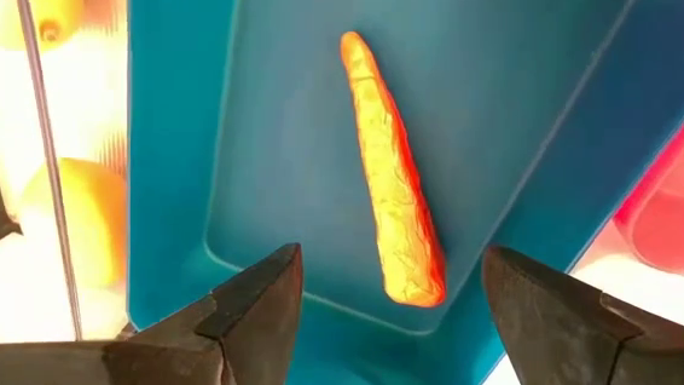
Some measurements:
<question>i need the depth for the point at (467, 349)
Report lengths in meters. Roughly is fine.</question>
<answer>0.21 m</answer>
<question>i need the depth for the point at (529, 104)
Report lengths in meters. Roughly is fine.</question>
<answer>0.19 m</answer>
<question>i need the depth for the teal basket at pixel (244, 155)
Report lengths in meters. Roughly is fine.</question>
<answer>0.24 m</answer>
<question>i need the depth for the point at (655, 119)
Report lengths in meters. Roughly is fine.</question>
<answer>0.13 m</answer>
<question>i need the depth for the point at (552, 210)
Report lengths in meters. Roughly is fine.</question>
<answer>0.17 m</answer>
<question>i need the depth for the carrot at pixel (388, 180)
Report lengths in meters. Roughly is fine.</question>
<answer>0.19 m</answer>
